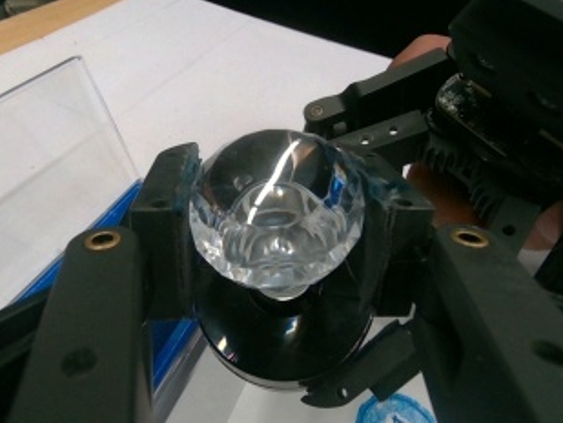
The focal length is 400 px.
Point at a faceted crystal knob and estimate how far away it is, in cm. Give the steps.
Pixel: (276, 201)
Opposite edges: (204, 164), (347, 254)
Span in the image = √((347 - 204)² + (254 - 164)²) = 169 px
Physical span ≈ 3.9 cm
Distance from the camera = focal length × physical span / span in the image = 400 × 3.9 / 169 = 9.2 cm
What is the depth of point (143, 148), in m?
0.304
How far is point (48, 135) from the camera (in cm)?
20.6
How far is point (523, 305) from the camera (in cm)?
6.1
